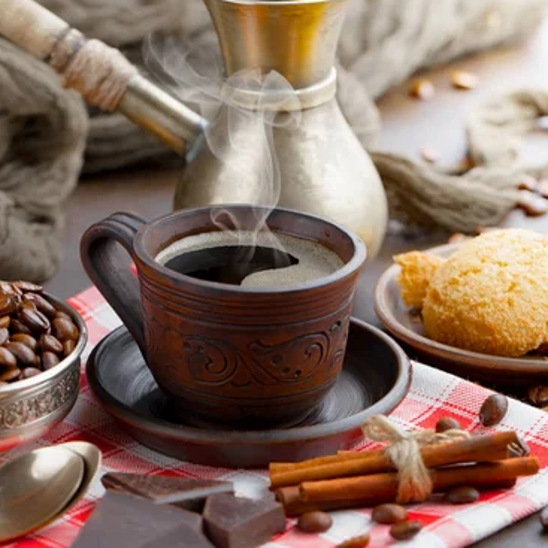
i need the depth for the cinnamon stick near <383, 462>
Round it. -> I'd say 69 centimeters.
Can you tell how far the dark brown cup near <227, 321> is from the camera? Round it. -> The dark brown cup near <227, 321> sits about 69 centimeters away.
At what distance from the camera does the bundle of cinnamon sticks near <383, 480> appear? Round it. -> Looks like 69 centimeters.
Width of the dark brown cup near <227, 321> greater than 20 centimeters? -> no
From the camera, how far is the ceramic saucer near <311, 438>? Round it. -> Estimated at 70 centimeters.
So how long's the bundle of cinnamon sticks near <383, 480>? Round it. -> Somewhere around 10 centimeters.
